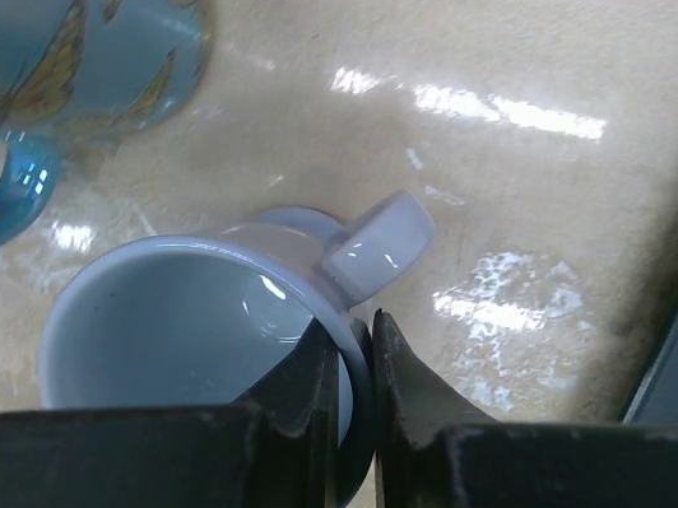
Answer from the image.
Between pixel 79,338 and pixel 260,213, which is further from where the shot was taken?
pixel 260,213
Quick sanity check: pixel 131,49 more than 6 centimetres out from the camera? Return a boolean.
true
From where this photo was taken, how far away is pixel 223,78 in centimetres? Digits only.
19.7
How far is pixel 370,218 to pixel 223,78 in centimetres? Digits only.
10.8
